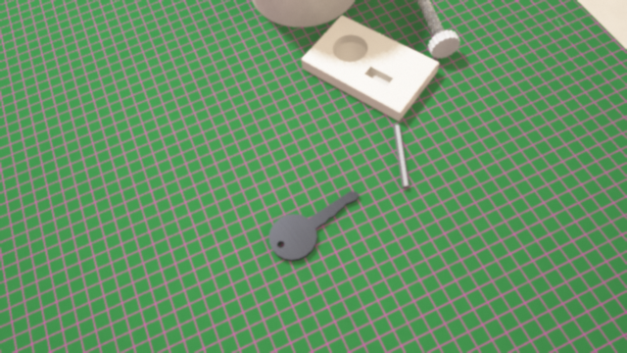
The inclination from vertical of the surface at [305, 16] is 3 deg.
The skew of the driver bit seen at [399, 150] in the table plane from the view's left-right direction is 87 deg.
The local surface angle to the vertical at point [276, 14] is 3 deg.
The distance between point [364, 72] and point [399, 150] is 2 inches.
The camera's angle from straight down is 27 deg.
